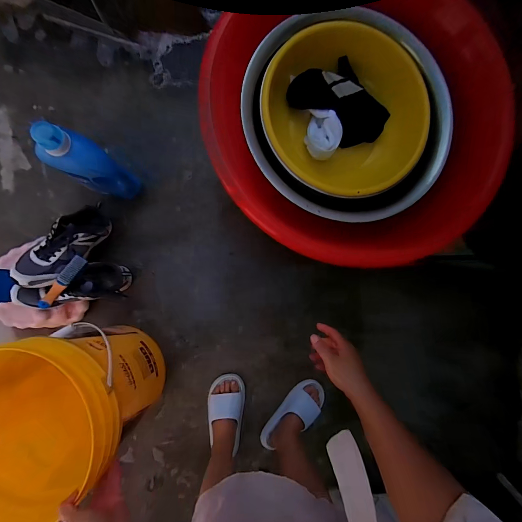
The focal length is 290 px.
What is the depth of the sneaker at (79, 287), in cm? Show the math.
Edges: (0, 290), (132, 280)
True span across the view ≈ 37.2 cm
Span in pixels = √((132 − 0)² + (290 − 280)²) = 132 px
Distance from the camera = focal length × true span ÷ span in pixels = 290 × 37.2 ÷ 132 = 81.7 cm
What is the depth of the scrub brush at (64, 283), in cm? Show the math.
Edges: (82, 257), (40, 309)
True span across the view ≈ 17.5 cm
Span in pixels = √((82 − 40)² + (309 − 257)²) = 67 px
Distance from the camera = focal length × true span ÷ span in pixels = 290 × 17.5 ÷ 67 = 75.7 cm
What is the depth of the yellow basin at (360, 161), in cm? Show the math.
Edges: (345, 21), (345, 198)
True span across the view ≈ 40.6 cm
Span in pixels = 198 − 21 = 177 px
Distance from the camera = focal length × true span ÷ span in pixels = 290 × 40.6 ÷ 177 = 66.5 cm
